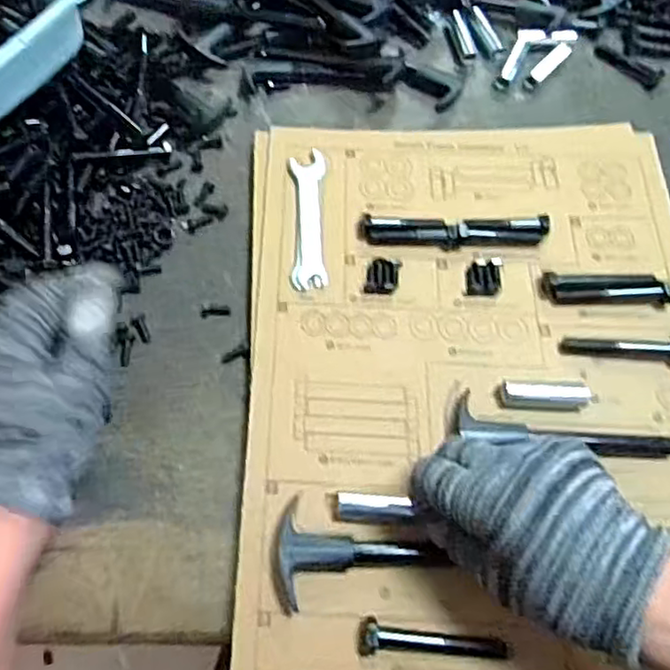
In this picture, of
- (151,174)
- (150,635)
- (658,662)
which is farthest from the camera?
(151,174)

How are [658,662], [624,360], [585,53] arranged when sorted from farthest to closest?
[585,53]
[624,360]
[658,662]

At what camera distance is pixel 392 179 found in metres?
0.489

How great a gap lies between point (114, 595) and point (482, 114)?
44.7 centimetres

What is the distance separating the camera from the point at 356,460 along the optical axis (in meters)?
0.418

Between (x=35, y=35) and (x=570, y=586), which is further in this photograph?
(x=35, y=35)

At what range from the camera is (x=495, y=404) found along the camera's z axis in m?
0.434

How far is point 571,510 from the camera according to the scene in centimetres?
32.6

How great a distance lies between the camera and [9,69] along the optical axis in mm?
404

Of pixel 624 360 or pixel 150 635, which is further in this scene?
pixel 624 360

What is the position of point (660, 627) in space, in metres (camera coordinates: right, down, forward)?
(0.136, 0.120, 0.313)

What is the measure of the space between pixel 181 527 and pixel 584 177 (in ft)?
1.243

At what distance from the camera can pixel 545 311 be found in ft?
1.511

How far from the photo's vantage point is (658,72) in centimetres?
55.2

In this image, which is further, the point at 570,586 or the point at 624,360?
the point at 624,360

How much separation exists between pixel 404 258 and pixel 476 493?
0.186 meters

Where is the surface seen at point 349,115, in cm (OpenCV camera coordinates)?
(1.2, -18.9, 53.2)

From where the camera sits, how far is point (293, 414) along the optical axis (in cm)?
42.5

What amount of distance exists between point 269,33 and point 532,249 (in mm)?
292

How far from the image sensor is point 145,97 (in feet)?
1.608

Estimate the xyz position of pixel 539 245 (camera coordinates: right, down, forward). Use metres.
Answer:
(0.145, -0.068, 0.473)

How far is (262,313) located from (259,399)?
0.192 feet

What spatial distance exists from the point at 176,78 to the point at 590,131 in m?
0.347
